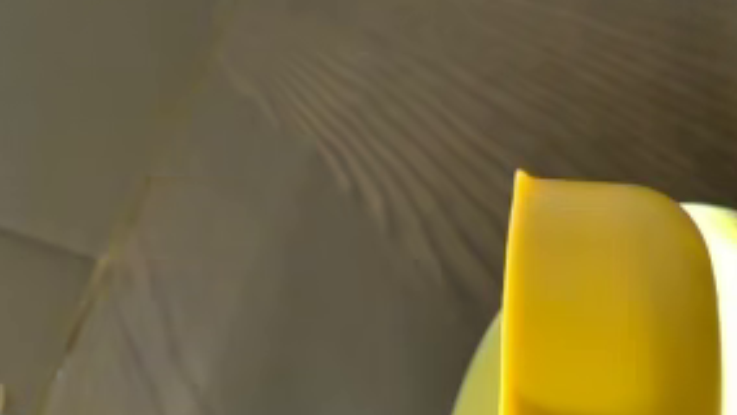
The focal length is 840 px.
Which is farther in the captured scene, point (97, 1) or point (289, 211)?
point (97, 1)

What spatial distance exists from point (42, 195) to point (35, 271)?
0.08 m

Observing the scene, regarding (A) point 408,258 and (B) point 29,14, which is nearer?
(A) point 408,258

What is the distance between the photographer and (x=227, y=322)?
2.011ft

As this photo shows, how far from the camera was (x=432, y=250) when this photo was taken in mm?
419

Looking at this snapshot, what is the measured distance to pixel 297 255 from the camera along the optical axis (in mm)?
552

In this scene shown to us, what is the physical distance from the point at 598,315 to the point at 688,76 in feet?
0.75

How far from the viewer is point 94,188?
0.93 meters

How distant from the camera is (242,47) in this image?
0.83 m

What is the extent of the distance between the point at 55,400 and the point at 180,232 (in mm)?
303

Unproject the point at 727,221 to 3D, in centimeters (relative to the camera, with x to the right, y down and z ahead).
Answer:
(7.4, 0.3, 16.6)

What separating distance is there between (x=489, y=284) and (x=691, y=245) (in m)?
0.25

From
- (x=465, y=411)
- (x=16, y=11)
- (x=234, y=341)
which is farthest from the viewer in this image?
(x=16, y=11)

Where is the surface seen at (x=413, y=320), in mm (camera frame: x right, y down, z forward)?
(23, 55, 410)

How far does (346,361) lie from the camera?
0.45 m

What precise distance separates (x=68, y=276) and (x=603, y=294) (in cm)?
90.7

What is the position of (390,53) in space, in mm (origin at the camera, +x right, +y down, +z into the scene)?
(16, -97, 543)

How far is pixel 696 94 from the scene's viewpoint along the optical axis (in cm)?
30.5

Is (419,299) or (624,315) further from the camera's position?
(419,299)

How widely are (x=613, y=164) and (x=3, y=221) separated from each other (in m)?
0.74

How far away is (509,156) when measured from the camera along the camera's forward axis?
1.285 feet

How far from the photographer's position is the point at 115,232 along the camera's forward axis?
0.95 meters

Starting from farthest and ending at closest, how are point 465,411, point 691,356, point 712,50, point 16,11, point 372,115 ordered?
point 16,11, point 372,115, point 712,50, point 465,411, point 691,356
